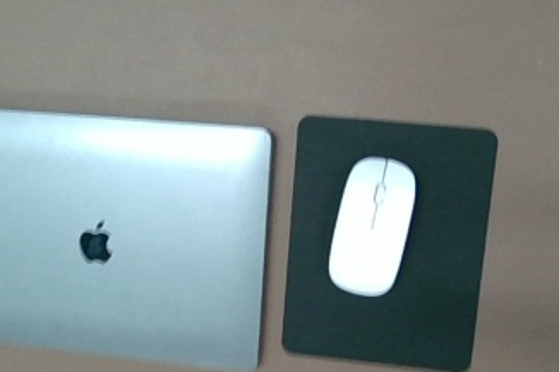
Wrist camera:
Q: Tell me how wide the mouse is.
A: It measures about 5.9 cm.
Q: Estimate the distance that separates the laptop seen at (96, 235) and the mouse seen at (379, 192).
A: About 25.0 cm, straight-line.
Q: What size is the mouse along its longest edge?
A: 11.5 cm or so.
